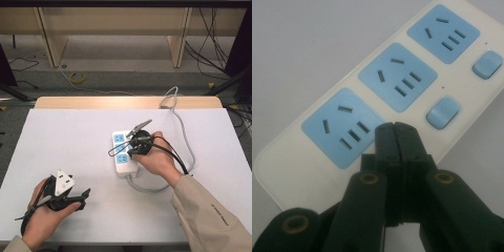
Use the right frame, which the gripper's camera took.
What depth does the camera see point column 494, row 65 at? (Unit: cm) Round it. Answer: 13
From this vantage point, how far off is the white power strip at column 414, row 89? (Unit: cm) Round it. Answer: 13
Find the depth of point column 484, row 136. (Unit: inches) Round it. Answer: 6
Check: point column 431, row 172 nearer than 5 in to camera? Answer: yes
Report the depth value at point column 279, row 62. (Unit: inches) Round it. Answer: 7
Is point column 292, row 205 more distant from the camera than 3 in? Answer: yes
